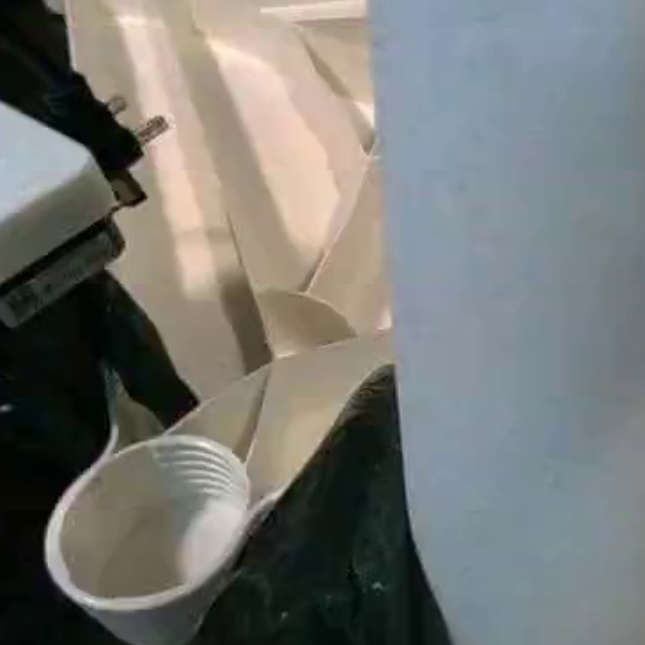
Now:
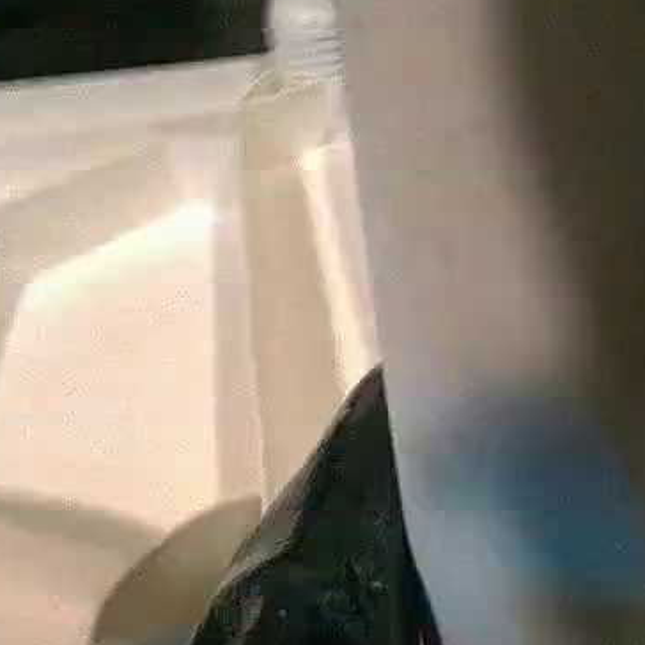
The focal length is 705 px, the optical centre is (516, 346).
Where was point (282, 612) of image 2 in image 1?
on the gripper
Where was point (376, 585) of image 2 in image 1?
on the gripper
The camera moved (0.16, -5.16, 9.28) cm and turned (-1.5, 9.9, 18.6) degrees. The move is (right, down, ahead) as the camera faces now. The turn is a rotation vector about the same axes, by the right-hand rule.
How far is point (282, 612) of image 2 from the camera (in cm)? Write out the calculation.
Same point in image 1: it moves with the camera, so can't triangulate
Depth by eye: about 6.0 cm
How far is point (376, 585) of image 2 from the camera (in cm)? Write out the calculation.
Same point in image 1: it moves with the camera, so can't triangulate
Depth by eye: about 6.9 cm
